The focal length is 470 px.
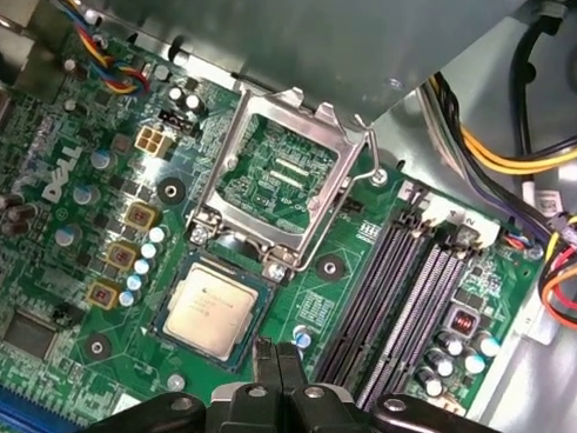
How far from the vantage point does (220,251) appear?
200 mm

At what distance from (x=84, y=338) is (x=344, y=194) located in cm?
12.9

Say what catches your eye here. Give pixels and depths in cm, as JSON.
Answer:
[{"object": "cpu", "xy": [214, 304], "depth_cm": 19.3}, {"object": "green motherboard", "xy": [60, 277], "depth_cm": 19.7}]

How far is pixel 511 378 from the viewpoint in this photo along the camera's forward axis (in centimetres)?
22.0

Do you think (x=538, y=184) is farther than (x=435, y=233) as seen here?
Yes

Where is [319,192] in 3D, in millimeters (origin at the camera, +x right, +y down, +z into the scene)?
(13, -10, 201)

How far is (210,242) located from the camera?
0.199 m

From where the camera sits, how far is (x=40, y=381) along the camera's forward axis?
198 millimetres

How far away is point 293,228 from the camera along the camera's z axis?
0.661ft

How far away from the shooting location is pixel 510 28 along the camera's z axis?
0.214 m

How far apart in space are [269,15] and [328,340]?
0.434 ft

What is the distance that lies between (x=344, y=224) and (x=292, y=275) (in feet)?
0.104

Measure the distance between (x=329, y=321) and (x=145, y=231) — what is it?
88mm

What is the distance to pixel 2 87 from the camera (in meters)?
0.189

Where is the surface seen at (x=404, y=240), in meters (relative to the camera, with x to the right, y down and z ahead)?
(0.048, 0.010, 0.198)

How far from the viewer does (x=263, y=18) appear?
131 mm

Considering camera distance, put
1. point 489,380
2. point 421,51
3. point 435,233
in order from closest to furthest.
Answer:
1. point 421,51
2. point 435,233
3. point 489,380

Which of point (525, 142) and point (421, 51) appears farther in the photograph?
point (525, 142)
